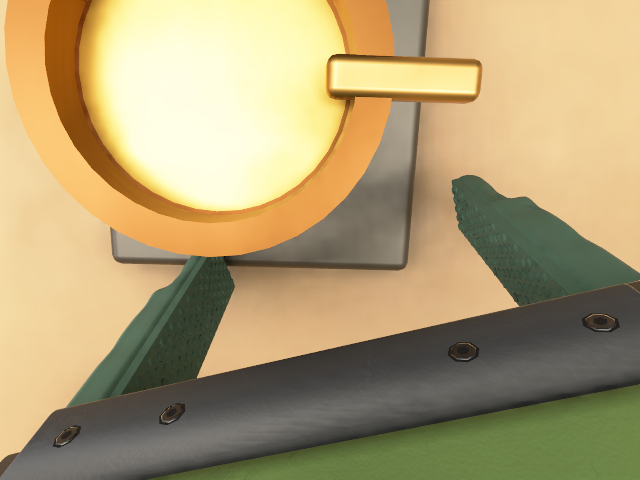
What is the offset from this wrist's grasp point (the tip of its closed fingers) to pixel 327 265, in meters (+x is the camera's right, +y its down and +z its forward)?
(-0.004, 0.014, 0.010)

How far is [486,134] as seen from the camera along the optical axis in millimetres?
199

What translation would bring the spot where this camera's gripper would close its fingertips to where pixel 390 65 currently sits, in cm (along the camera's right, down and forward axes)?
(0.6, -3.1, -10.8)

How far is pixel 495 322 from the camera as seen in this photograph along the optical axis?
0.070 metres

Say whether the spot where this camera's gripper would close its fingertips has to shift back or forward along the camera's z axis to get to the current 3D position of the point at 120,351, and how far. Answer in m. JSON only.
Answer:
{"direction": "back", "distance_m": 0.065}

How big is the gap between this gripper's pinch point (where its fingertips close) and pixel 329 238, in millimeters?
7

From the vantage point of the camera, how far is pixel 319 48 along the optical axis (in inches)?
3.41

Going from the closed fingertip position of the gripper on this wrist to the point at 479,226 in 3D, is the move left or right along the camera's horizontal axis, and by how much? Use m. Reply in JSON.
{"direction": "right", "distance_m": 0.049}

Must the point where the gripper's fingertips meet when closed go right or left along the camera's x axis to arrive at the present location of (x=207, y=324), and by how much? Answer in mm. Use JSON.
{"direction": "left", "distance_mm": 50}

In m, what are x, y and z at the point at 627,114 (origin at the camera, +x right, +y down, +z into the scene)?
(0.147, -0.060, 0.199)

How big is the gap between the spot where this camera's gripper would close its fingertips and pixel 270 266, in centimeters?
3.5

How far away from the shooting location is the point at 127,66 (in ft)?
0.283

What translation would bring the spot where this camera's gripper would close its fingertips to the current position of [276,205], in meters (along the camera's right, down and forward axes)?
(-0.017, -0.006, -0.098)

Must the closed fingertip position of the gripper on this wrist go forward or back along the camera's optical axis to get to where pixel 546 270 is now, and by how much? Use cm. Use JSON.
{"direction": "back", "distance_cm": 8.8}

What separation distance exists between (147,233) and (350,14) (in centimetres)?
5.8

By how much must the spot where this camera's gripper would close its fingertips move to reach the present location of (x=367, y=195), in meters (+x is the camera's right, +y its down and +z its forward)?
(0.014, -0.018, 0.002)

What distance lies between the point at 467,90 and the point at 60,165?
8.0 cm

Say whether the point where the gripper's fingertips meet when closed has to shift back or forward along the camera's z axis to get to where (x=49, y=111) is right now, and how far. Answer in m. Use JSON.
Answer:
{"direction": "back", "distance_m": 0.107}

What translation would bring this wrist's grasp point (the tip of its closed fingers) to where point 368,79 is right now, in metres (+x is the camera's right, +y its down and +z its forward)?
(0.002, -0.028, -0.108)
